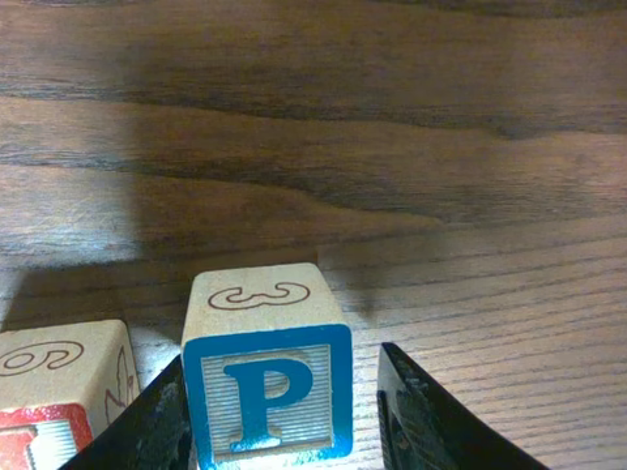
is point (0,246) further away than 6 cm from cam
yes
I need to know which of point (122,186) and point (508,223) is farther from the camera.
point (508,223)
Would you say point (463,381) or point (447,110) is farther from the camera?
point (463,381)
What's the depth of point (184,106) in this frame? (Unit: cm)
8.8
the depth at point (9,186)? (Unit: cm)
8.5
